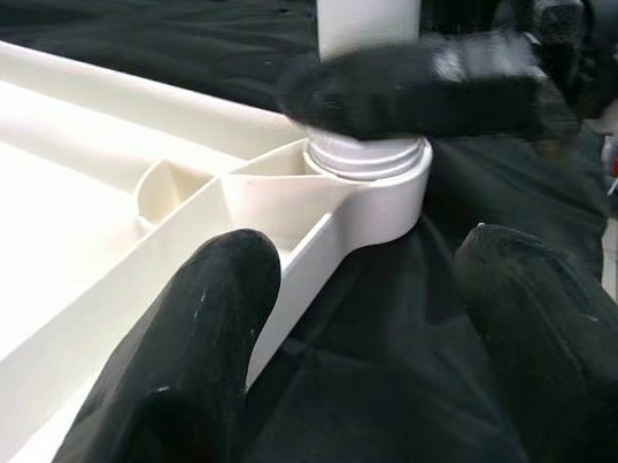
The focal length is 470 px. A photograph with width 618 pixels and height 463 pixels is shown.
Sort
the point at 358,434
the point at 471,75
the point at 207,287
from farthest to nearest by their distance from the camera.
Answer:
the point at 358,434, the point at 471,75, the point at 207,287

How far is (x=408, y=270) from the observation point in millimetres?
203

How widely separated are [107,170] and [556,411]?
237 millimetres

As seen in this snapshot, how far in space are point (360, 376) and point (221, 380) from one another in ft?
0.366

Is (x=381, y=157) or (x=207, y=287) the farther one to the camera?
(x=381, y=157)

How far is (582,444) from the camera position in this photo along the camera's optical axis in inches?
2.37

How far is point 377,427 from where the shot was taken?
0.153 m

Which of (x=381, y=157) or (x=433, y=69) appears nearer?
(x=433, y=69)

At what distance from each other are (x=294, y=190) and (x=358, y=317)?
5.8 centimetres

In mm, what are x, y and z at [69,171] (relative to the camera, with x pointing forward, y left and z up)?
(258, 130, 33)

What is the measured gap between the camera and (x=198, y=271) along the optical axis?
7.9 centimetres

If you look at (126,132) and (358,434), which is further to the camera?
(126,132)

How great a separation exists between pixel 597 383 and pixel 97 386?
0.064 m

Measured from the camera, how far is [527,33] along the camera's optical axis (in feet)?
0.385

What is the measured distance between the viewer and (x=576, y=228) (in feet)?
0.721

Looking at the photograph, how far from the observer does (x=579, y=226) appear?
22.1 cm

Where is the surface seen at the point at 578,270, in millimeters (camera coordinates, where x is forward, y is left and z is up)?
(72, -42, -6)

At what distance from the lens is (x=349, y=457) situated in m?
0.146

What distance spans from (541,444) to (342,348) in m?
0.114

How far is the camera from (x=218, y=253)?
86 mm

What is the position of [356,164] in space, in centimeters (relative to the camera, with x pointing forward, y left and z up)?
(16.9, -1.7, 2.4)

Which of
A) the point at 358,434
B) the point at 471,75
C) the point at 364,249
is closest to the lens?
the point at 471,75

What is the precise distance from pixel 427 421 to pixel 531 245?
0.312 feet
